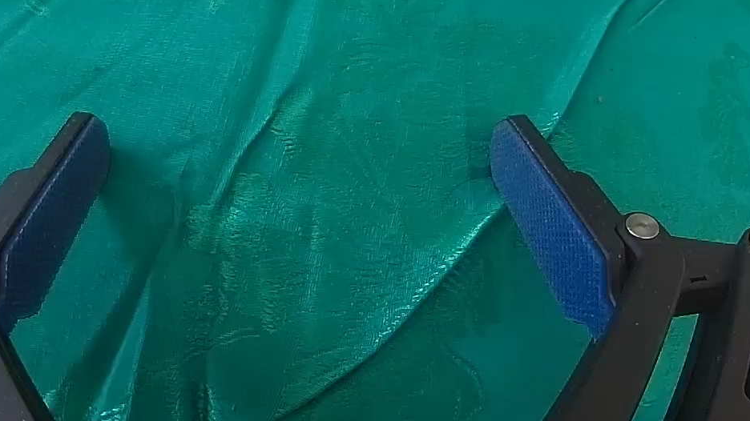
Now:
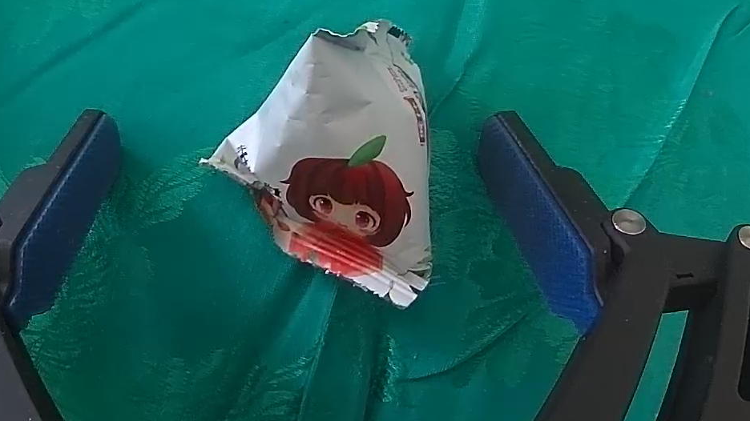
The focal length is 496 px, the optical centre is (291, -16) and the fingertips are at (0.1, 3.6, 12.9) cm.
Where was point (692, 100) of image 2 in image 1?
[574, 110]
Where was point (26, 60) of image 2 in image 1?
out of view
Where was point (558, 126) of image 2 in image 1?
[395, 161]
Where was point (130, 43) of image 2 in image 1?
out of view
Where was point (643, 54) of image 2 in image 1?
[512, 63]
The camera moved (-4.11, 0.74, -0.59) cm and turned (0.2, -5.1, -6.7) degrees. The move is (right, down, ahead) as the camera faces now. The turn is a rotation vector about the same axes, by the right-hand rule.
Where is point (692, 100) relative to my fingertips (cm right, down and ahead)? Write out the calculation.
In image 1: (574, 110)
Lens distortion: too large to triangulate
Depth by eye: about 11.1 cm
Right of the camera: about 12.2 cm
Down from the camera: about 3.5 cm
Offset = (right, down, depth) - fingertips = (12.2, 3.5, 11.1) - (0.1, 3.6, 12.9) = (12.1, -0.1, -1.8) cm
Is that point where the fingertips would close? no
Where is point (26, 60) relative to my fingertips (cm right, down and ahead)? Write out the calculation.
In image 1: out of view, so can't triangulate
Depth by eye: about 12.7 cm
Right of the camera: about -7.7 cm
Down from the camera: about 2.2 cm
Offset = (right, down, depth) - fingertips = (-7.7, 2.2, 12.7) - (0.1, 3.6, 12.9) = (-7.8, -1.4, -0.2) cm
Is that point where the fingertips would close? no
